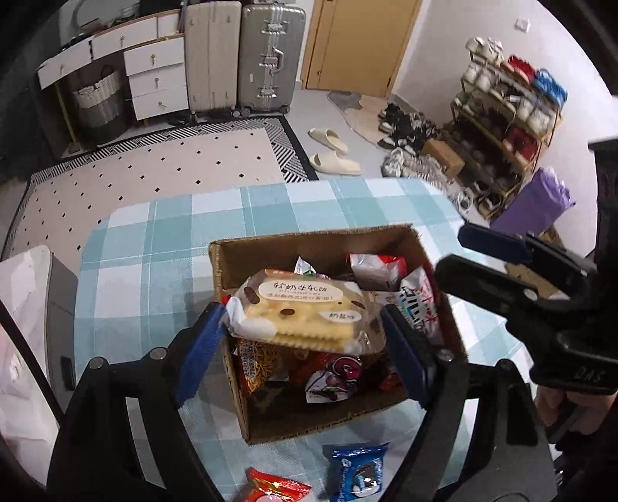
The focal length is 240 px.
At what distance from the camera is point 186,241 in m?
0.340

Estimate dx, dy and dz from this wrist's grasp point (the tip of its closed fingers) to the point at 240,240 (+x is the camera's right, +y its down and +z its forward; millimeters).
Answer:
(-58, -37, 84)

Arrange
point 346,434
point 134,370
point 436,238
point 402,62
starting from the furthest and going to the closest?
1. point 402,62
2. point 436,238
3. point 346,434
4. point 134,370

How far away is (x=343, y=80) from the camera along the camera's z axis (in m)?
1.925

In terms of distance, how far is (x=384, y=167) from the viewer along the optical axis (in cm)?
138.6

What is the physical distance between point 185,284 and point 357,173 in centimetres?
120.2

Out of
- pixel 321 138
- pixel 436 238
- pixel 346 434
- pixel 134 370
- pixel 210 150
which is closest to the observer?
pixel 134 370

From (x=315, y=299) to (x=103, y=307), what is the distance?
0.320 metres

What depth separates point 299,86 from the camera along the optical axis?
1.871 m

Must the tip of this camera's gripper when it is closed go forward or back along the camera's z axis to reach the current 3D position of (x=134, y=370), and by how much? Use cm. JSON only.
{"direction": "back", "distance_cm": 6.7}

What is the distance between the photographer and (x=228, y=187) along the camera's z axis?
41.74 inches

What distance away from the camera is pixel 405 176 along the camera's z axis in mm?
1372

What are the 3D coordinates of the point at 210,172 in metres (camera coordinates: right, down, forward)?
(-0.472, -0.361, 1.108)

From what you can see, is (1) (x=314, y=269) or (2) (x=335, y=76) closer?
(1) (x=314, y=269)

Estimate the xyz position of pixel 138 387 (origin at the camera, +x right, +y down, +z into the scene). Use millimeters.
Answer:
(-58, 51, 57)

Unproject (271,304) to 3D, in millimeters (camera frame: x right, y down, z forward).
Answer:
(-22, 43, 161)

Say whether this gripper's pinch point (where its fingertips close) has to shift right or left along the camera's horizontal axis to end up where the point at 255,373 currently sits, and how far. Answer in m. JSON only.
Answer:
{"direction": "left", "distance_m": 0.043}

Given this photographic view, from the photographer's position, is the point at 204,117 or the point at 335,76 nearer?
the point at 204,117

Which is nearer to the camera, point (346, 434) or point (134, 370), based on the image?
point (134, 370)

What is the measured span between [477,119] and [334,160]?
1189 millimetres

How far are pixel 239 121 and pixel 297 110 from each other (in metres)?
0.499

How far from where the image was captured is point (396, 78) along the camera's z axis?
202.2 centimetres

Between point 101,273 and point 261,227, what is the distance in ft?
0.935

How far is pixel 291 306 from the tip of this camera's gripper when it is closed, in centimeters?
3.4

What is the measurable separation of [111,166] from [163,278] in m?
1.331

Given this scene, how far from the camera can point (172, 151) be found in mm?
1165

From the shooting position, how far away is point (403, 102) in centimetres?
211.7
